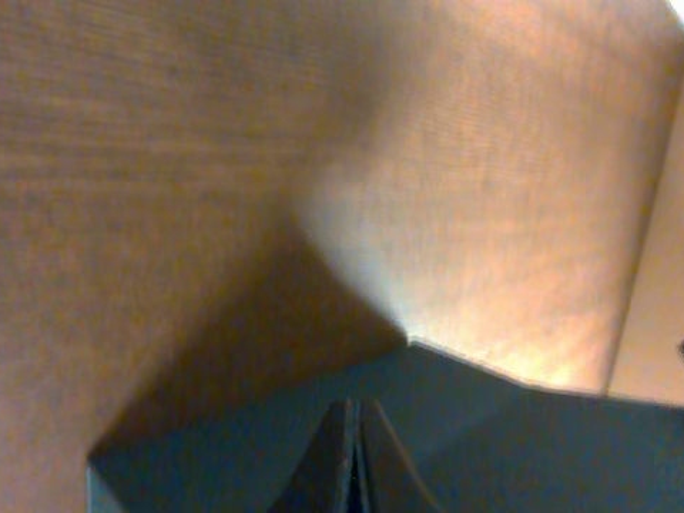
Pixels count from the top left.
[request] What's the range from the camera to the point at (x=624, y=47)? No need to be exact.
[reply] 50 cm
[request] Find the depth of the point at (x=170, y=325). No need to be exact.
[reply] 19 cm
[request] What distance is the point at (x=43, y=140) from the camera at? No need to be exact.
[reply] 14 cm
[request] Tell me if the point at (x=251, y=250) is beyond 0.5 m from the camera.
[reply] No
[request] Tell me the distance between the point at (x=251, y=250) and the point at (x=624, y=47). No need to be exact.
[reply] 51 cm
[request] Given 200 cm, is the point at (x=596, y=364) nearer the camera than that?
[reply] Yes
